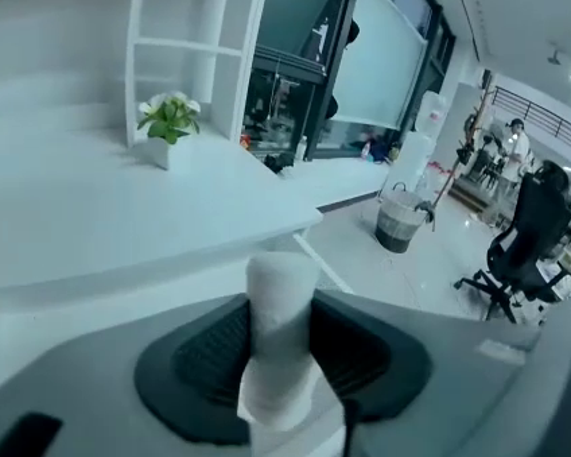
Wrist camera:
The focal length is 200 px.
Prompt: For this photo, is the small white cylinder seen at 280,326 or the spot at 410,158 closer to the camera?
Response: the small white cylinder seen at 280,326

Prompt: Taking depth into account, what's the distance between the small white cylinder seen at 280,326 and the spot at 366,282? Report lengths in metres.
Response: roughly 1.32 m

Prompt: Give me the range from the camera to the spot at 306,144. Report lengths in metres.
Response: roughly 1.45 m

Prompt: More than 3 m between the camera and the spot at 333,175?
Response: no

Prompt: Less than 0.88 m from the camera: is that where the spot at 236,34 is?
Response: yes

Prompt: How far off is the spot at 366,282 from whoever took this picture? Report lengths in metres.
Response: roughly 1.28 m

